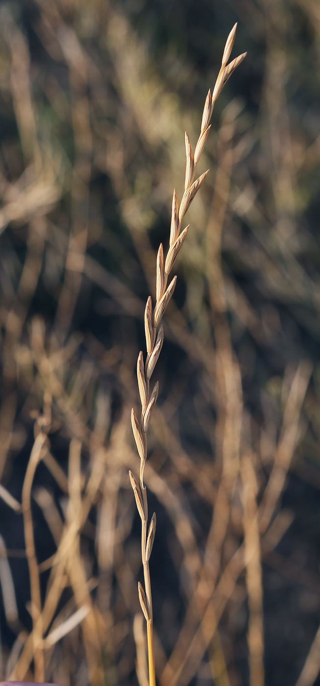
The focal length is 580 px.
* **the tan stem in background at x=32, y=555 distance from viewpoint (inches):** 6.8
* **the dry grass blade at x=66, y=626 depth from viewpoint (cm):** 18.8
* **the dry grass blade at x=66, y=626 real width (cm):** 0.3
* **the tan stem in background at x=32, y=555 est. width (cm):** 0.2
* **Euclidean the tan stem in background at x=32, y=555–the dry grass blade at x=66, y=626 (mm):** 33
